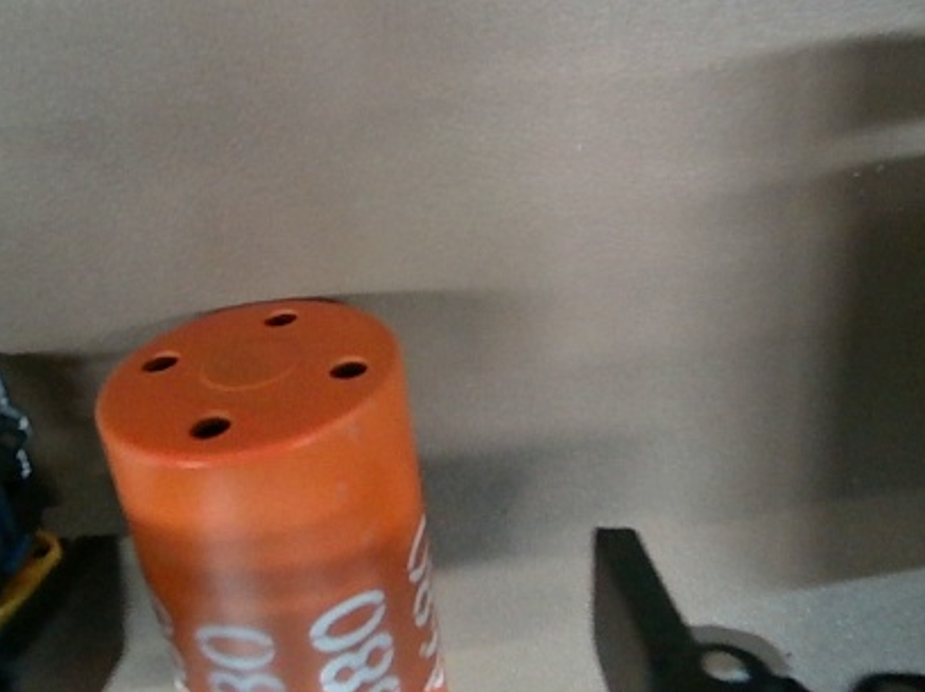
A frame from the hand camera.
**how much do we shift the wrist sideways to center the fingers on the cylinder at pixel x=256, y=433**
Left: 1.1 centimetres

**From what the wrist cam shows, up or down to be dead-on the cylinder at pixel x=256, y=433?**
Up

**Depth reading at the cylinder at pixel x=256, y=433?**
Roughly 11.6 centimetres

